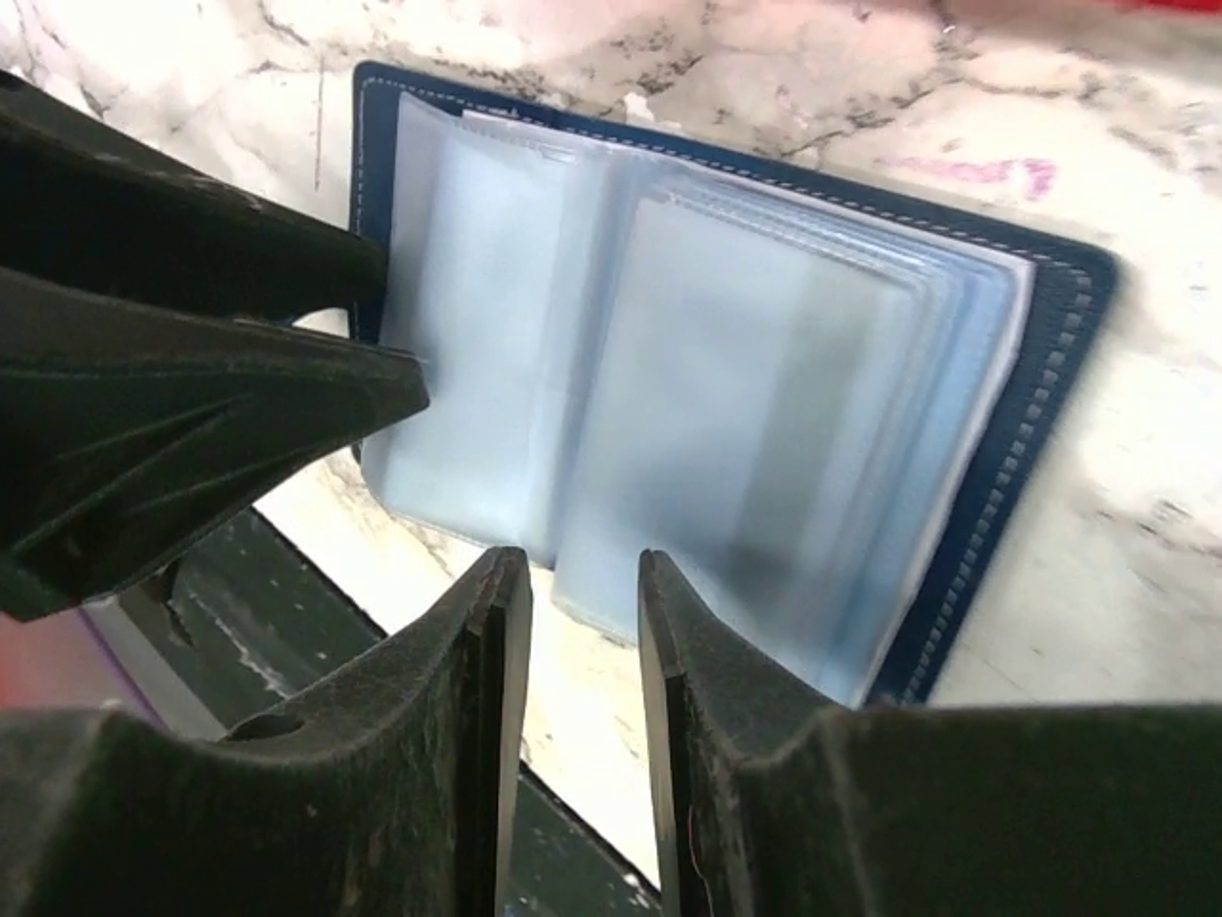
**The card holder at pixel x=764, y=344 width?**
Looks like 10.3 centimetres.

